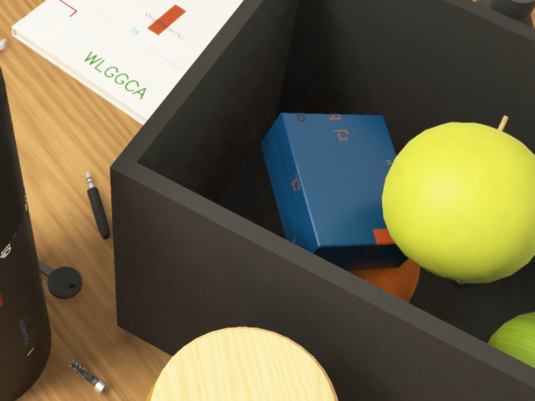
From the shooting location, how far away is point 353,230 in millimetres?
485

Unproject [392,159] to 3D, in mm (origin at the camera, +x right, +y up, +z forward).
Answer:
(69, 23, 521)

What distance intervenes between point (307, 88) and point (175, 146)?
0.566ft

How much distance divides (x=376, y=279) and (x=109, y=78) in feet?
0.843

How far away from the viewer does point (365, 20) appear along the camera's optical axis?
0.556 meters

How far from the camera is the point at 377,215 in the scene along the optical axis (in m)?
0.496

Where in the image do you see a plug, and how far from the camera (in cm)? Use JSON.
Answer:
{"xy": [98, 208], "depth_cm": 60.9}

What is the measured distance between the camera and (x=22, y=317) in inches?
18.93

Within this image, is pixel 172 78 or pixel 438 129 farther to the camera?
pixel 172 78

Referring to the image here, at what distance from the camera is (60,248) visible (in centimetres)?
59.9

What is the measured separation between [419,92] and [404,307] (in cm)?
20.7

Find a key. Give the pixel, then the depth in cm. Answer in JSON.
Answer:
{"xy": [62, 281], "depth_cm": 58.2}

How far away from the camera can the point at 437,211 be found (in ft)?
1.415

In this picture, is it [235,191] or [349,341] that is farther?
[235,191]

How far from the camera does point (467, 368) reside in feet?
1.347

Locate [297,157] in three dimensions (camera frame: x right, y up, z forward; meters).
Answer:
(0.016, 0.023, 0.496)

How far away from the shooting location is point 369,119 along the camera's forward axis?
530 mm

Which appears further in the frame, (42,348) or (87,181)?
(87,181)

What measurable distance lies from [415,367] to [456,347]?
35mm
